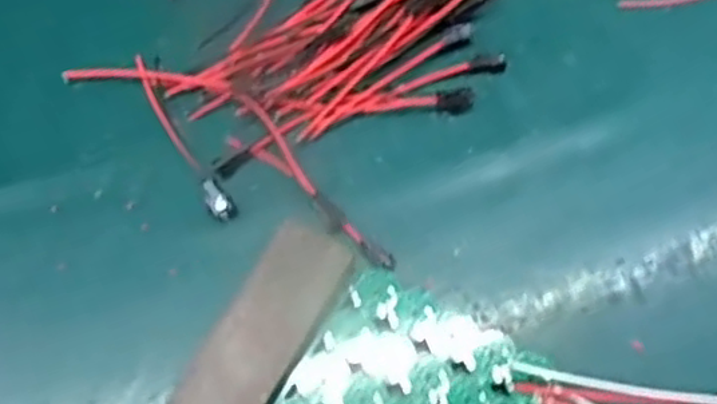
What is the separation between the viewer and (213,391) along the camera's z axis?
1.089 ft

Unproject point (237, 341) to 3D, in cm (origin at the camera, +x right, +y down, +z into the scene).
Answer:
(-5.0, 5.8, 34.0)

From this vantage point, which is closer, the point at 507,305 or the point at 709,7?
the point at 507,305

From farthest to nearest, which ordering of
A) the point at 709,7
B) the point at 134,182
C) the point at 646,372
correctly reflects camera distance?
the point at 709,7, the point at 134,182, the point at 646,372

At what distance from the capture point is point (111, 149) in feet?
1.304

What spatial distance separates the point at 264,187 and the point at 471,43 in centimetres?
12.9

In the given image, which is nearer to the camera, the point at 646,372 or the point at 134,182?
the point at 646,372

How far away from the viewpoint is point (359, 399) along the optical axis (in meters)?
0.340

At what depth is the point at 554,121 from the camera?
15.99 inches

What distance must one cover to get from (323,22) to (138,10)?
9.7 cm

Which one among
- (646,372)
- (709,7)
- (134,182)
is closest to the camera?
(646,372)

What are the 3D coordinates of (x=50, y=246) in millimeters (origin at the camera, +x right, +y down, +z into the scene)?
(-139, 20, 371)

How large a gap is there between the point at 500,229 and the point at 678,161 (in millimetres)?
92

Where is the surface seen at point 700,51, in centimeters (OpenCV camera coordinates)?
(17.3, -7.6, 43.0)

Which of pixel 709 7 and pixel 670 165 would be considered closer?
pixel 670 165

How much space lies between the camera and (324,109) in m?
0.405

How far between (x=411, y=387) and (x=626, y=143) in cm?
16.0

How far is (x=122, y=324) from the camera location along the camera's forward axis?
1.183 ft

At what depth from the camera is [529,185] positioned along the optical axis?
1.291 ft

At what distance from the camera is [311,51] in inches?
16.19

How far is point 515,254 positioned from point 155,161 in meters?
0.174

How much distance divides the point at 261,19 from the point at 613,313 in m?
0.219

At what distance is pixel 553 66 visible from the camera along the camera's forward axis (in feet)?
1.380
